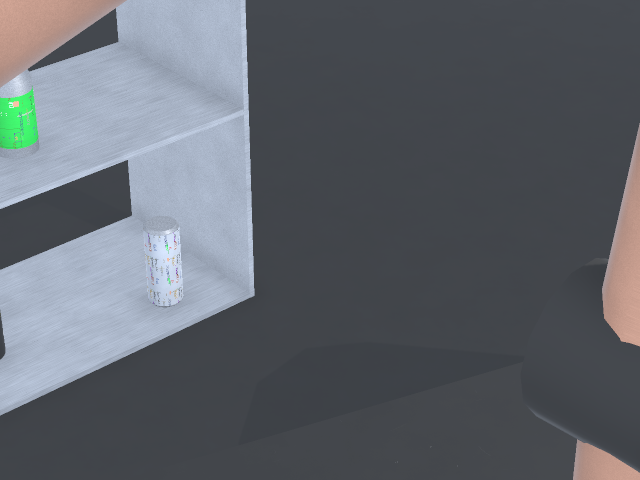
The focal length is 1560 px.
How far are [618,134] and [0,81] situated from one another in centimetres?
249.1

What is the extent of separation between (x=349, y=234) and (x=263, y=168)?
268 millimetres

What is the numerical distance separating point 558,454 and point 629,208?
0.350 metres

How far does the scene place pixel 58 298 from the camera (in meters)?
2.367

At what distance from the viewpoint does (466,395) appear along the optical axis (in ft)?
3.838

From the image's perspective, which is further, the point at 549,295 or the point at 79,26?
the point at 549,295

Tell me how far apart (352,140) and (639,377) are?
203.0 centimetres

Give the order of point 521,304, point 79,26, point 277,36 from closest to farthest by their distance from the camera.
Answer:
point 79,26 → point 521,304 → point 277,36

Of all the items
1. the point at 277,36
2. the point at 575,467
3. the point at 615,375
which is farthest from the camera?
the point at 277,36

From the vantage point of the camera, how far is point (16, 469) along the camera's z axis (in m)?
2.040

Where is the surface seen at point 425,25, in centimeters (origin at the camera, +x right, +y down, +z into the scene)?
(22.1, -44.9, 325.4)

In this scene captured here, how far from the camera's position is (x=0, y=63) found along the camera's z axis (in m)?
0.418

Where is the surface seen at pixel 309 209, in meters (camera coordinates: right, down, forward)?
(-0.018, -0.051, 2.610)

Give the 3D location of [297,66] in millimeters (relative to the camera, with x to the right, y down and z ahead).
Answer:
(-45, -344, 3086)

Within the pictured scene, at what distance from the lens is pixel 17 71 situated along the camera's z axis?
0.434 meters

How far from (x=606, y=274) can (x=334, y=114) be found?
6.859 ft

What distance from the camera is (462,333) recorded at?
7.546ft

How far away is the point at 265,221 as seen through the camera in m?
2.577

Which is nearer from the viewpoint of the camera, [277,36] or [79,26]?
[79,26]

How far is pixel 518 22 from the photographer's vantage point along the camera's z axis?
3.266 m

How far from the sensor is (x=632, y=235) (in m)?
0.804

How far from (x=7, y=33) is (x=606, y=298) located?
1.597 feet
